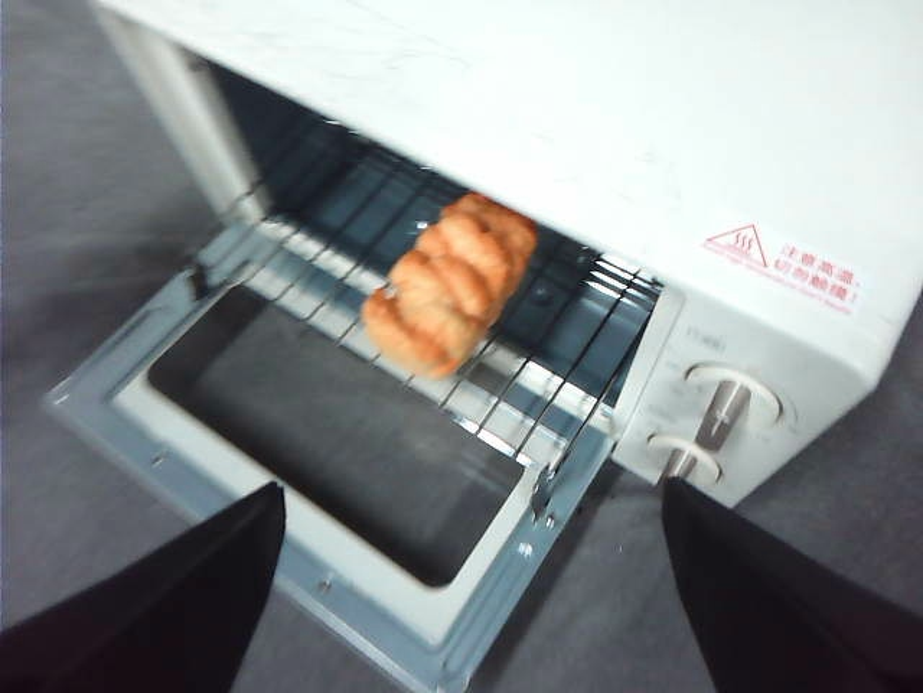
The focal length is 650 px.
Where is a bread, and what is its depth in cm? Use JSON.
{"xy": [453, 285], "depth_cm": 30.7}
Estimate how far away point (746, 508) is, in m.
0.38
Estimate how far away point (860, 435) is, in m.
0.40
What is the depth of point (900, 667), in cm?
6.6
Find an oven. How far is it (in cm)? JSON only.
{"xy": [694, 324], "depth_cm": 22.9}
